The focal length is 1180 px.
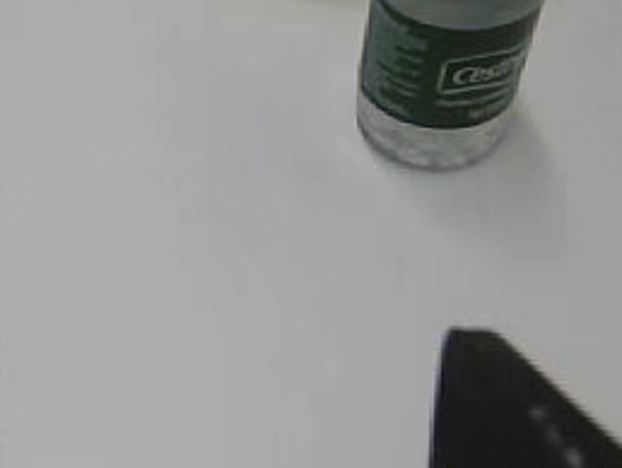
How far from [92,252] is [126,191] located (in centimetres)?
3.0

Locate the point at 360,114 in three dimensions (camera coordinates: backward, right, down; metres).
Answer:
(-0.454, 0.019, -0.045)

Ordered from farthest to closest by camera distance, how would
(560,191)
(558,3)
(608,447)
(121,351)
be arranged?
1. (558,3)
2. (560,191)
3. (121,351)
4. (608,447)

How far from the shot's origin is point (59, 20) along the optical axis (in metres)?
0.489

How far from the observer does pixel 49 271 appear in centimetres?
41.0

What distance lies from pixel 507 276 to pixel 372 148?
7.2 cm

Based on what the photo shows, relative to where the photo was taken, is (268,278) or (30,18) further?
(30,18)

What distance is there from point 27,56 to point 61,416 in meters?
0.165

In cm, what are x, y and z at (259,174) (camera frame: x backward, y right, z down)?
(-44.6, -1.9, -2.2)

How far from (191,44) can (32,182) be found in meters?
0.096

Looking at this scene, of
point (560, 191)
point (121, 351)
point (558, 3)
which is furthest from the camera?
point (558, 3)

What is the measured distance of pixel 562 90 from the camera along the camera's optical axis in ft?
1.598

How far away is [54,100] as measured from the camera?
0.460 m

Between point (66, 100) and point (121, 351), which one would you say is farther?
point (66, 100)

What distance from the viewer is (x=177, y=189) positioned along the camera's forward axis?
438mm

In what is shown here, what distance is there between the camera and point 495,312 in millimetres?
418

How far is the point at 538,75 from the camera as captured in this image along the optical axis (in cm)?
49.1

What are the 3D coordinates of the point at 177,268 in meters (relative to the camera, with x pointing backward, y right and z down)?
(-0.416, -0.047, 0.012)

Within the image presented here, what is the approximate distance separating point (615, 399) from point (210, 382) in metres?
0.129

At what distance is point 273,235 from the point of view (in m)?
0.429

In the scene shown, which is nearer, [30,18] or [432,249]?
[432,249]

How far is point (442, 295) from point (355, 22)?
0.139 meters

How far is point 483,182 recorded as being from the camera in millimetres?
453
